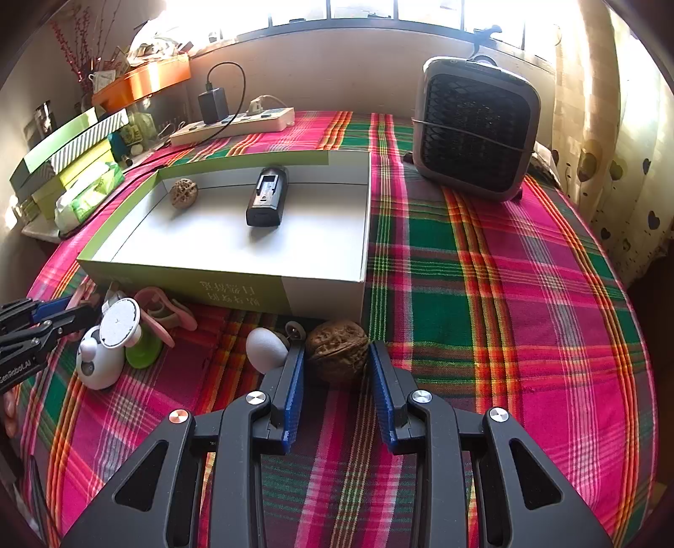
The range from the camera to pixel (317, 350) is 11.0 cm.
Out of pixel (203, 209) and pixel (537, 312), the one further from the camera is pixel (203, 209).
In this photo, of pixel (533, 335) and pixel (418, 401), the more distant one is pixel (533, 335).
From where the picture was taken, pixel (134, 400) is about 10.9 cm away.
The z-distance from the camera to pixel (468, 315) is 14.0 cm.
